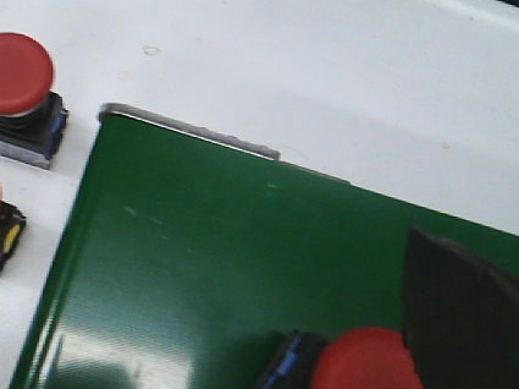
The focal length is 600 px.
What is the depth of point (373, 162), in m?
0.341
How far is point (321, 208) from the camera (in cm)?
25.5
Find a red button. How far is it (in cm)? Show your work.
Position in the image: (6, 67)
Opposite edges: (7, 33), (7, 114)
Apparent size = 114 − 33 = 81 px
Actual size ≈ 3.6 cm
Depth = focal length × actual size / apparent size = 600 × 3.6 / 81 = 26.7 cm
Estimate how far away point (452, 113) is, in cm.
36.1
